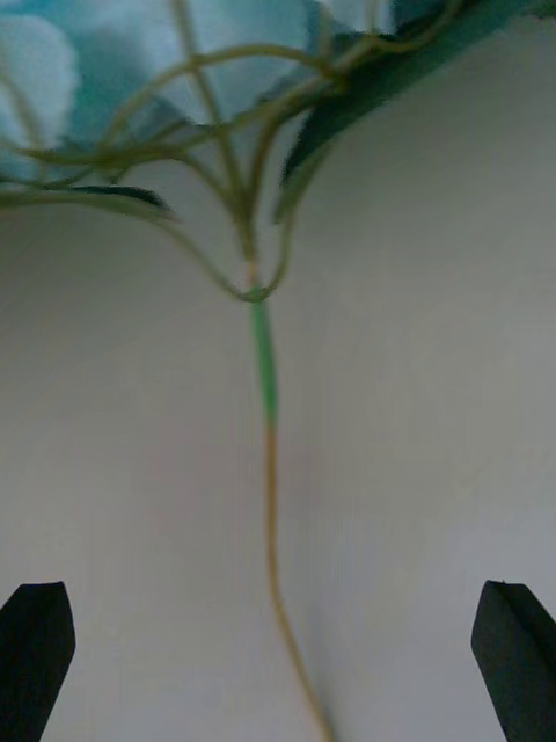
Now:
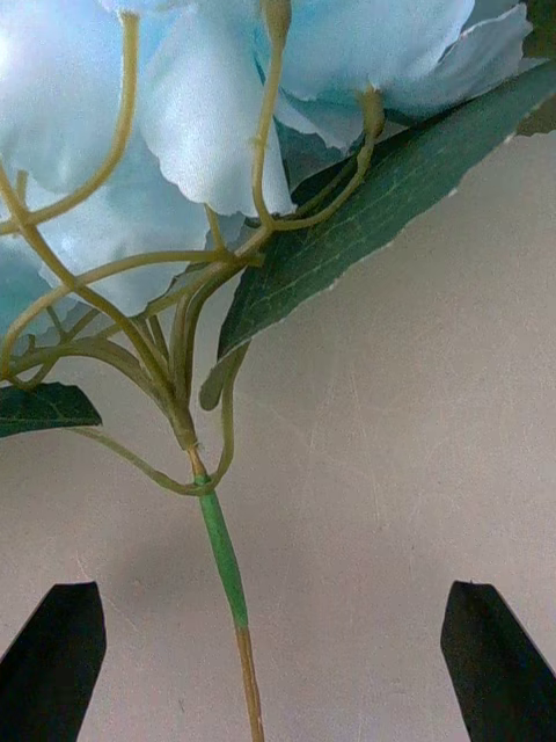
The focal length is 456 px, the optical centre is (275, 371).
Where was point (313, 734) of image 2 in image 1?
[308, 526]
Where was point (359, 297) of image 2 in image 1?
[405, 163]
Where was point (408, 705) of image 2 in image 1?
[388, 514]
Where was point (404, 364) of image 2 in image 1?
[434, 232]
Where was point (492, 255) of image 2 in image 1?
[531, 144]
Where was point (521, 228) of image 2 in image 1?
out of view
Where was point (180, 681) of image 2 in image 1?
[203, 472]
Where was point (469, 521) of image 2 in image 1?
[465, 375]
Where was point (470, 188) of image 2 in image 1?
[525, 74]
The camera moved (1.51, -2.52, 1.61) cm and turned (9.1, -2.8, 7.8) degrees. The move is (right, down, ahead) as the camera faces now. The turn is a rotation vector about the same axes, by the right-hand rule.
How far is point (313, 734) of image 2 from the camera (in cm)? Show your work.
Same point in image 1: (308, 526)
Lens distortion: too large to triangulate
Estimated depth ≈ 11.4 cm
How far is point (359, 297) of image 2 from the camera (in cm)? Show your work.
Same point in image 1: (405, 163)
Lens distortion: small
Without the rotation = (405, 163) rotated by (-9.1, 2.8, -7.8) degrees = (397, 227)
Parallax in y = 227 - 297 = -70 px
Pixels from centre = 227 - 371 = -144 px
Depth = (focal length · move down - pixels from centre · move ahead) / parallax = (456 · (-2.52) - (-144) · 1.61) / (-70) = (-1149.12 - (-231.84)) / (-70) = -917.28 / (-70) = 13.1 cm
